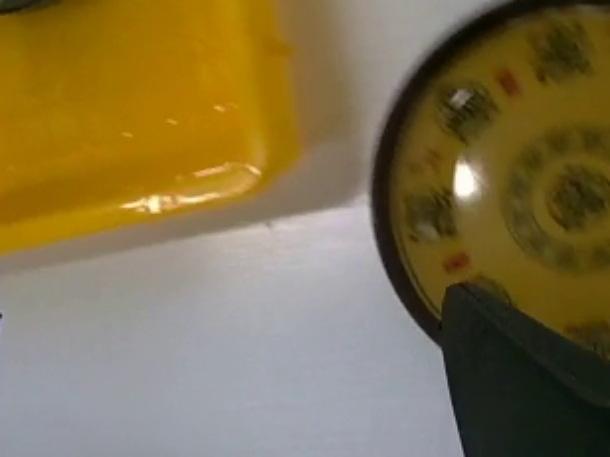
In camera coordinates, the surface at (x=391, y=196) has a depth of 12.2 inches.
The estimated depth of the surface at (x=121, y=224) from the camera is 12.1 inches.
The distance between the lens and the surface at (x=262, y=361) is 13.7 inches.
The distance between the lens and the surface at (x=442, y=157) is 12.3 inches.
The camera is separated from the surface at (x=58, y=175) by 15.3 inches.
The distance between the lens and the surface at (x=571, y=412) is 3.7 inches.
